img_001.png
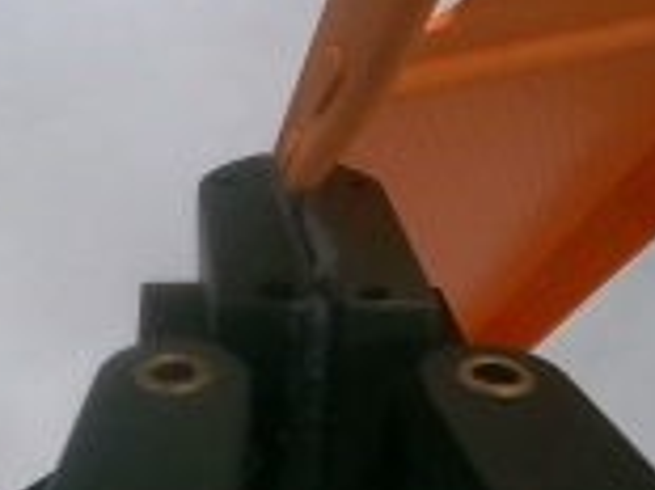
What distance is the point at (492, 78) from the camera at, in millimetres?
The depth is 130 millimeters.
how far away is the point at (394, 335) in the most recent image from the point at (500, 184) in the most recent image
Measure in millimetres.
Approximately 78 millimeters.
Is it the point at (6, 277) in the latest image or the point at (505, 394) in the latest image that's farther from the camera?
The point at (6, 277) in the latest image, by depth.
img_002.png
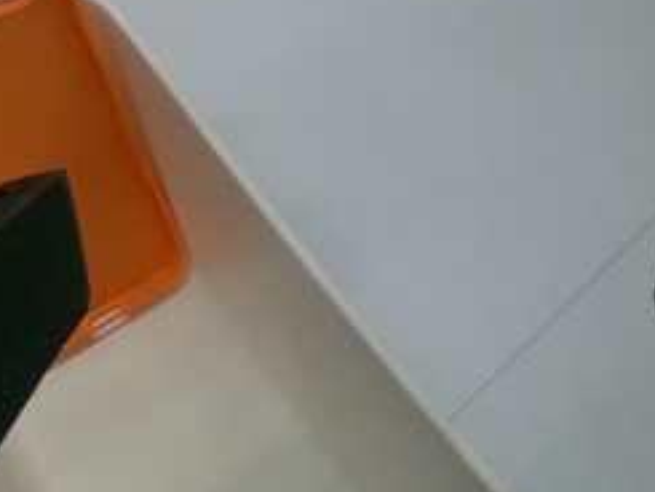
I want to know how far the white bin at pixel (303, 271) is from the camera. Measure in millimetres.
Estimated at 141 millimeters.
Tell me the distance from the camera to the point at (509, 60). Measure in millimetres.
I'd estimate 328 millimeters.
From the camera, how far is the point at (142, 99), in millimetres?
That's 181 millimeters.
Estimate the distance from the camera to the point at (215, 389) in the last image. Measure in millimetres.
Its depth is about 212 millimeters.
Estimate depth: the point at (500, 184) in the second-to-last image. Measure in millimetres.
That's 160 millimeters.
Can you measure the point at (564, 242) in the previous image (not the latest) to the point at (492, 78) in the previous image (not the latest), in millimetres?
It comes to 65 millimeters.
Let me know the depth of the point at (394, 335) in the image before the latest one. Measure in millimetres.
Approximately 88 millimeters.
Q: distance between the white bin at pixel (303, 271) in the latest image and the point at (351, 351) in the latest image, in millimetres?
23 millimeters or so.
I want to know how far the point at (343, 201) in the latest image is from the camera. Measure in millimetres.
Close to 264 millimeters.
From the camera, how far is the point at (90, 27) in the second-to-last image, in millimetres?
Looks like 351 millimeters.
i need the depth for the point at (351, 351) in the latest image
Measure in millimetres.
Close to 142 millimeters.
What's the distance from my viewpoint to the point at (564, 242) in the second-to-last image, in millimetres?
Around 186 millimeters.
